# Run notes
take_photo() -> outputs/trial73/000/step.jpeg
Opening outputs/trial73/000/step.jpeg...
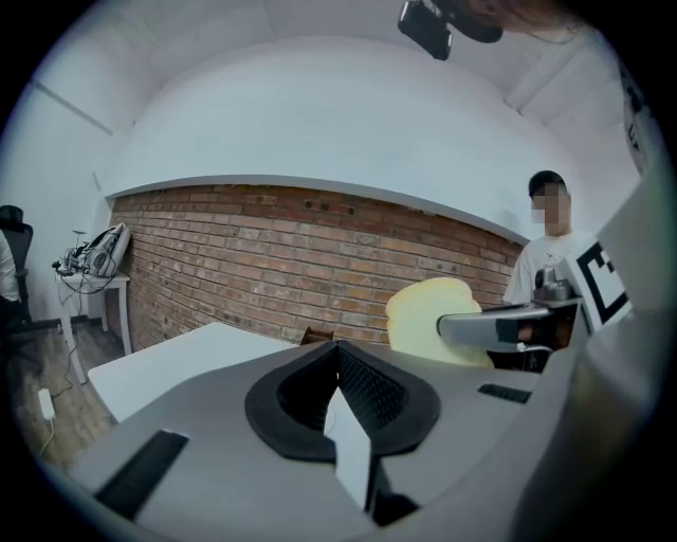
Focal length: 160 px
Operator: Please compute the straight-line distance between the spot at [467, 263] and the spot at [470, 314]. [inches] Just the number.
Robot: 30.5
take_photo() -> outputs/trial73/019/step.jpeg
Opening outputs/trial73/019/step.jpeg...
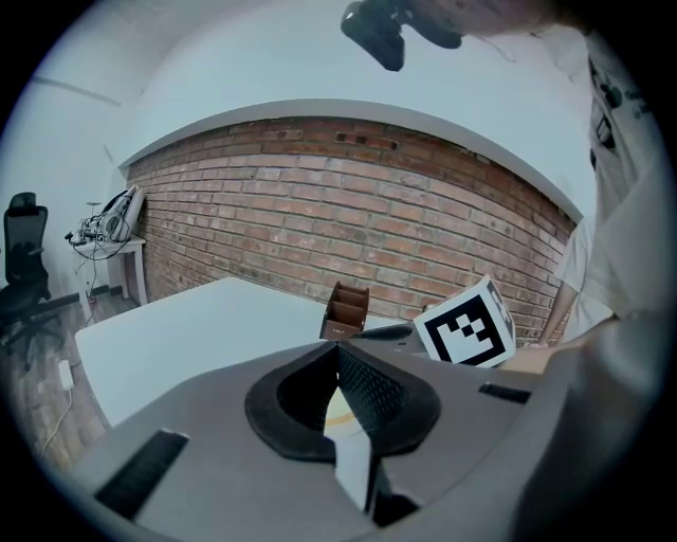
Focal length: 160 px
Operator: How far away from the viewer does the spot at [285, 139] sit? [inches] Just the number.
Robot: 20.0
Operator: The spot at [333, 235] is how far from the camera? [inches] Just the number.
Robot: 21.9
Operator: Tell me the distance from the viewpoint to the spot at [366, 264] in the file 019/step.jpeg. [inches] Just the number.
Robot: 21.9
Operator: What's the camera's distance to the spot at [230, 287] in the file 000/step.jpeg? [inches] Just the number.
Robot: 26.3
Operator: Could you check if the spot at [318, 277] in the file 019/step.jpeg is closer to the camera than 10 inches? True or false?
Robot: False.
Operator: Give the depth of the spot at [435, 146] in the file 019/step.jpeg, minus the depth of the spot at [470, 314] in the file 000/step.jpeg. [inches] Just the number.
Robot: 13.2
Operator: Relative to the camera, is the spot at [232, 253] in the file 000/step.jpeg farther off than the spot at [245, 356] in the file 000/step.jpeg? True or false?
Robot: True.
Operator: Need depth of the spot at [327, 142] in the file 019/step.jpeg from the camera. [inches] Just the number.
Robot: 19.4
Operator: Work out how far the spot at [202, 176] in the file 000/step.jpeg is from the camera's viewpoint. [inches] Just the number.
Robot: 21.1
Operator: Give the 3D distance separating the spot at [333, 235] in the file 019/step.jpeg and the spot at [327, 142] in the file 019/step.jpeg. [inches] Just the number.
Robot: 13.9
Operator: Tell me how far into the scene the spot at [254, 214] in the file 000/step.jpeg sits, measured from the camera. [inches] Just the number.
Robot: 26.5
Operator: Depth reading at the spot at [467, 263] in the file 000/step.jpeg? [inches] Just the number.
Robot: 26.3
